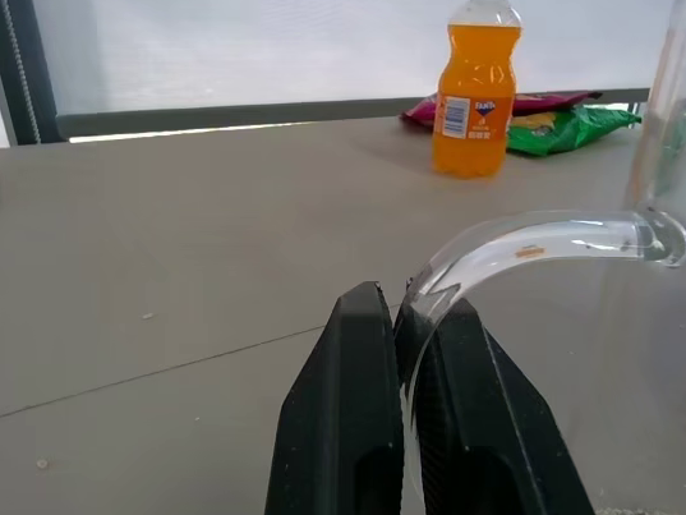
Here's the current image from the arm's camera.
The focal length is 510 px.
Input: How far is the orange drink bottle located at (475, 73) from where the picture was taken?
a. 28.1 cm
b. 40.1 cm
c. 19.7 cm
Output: b. 40.1 cm
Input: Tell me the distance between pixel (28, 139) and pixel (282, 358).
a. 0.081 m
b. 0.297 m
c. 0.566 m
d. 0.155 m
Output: c. 0.566 m
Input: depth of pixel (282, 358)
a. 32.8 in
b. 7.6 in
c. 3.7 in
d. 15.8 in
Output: b. 7.6 in
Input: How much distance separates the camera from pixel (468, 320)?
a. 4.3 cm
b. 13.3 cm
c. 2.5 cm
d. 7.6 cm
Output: d. 7.6 cm
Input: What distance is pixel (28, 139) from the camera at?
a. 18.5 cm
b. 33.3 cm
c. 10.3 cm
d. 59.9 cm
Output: d. 59.9 cm
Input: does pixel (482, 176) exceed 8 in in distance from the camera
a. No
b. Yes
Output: b. Yes
